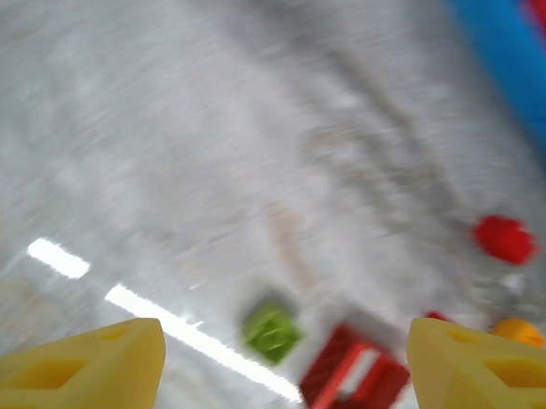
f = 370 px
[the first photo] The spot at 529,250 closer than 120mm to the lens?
No
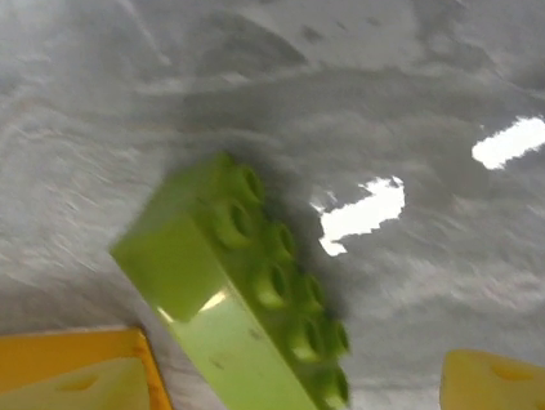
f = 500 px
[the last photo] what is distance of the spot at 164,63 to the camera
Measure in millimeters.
110mm
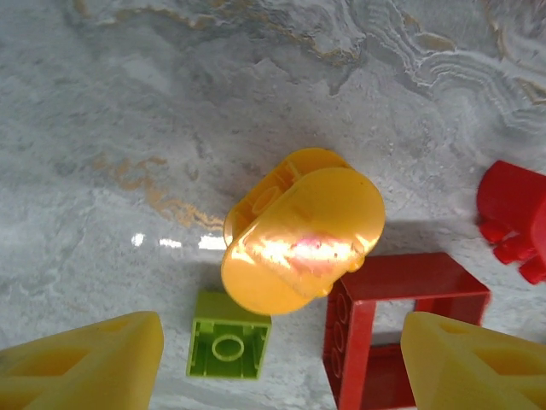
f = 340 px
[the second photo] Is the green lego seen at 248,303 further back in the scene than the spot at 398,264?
No
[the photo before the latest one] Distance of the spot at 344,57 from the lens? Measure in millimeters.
105mm
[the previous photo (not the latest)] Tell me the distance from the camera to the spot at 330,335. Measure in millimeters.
126mm
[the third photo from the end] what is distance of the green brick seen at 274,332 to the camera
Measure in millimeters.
251mm
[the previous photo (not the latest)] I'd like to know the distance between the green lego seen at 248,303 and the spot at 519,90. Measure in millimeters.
72mm
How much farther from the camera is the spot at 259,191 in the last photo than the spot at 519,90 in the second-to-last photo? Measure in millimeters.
29mm
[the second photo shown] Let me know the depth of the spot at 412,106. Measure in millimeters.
108mm
